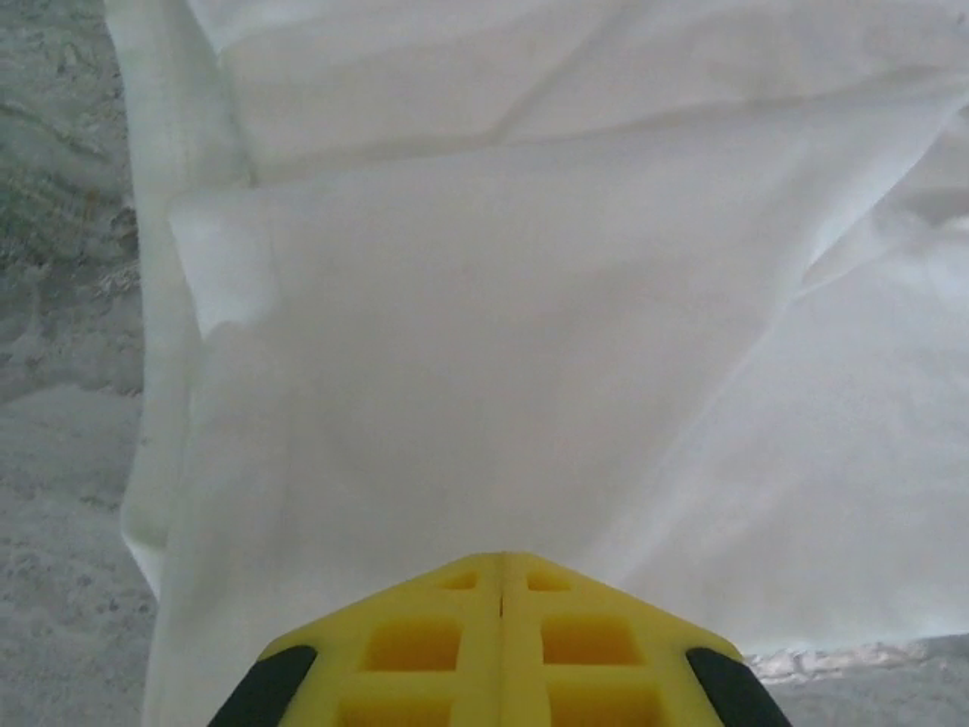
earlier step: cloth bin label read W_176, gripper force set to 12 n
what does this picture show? a yellow gripper with dark pads is over a loosely folded white cloth lying on a rough grey surface.
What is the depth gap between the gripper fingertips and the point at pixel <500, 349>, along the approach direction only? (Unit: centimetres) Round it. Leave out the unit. 8
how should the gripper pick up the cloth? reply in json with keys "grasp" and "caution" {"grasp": "pinch a raised fold or a loose edge between the fingers", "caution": "lift slowly so the layers don't slip or snag on the rough surface"}
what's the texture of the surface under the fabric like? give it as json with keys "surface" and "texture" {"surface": "grey surface under the fabric", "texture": "rough and uneven, a bit like bare concrete or stone"}
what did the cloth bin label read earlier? it read W_176
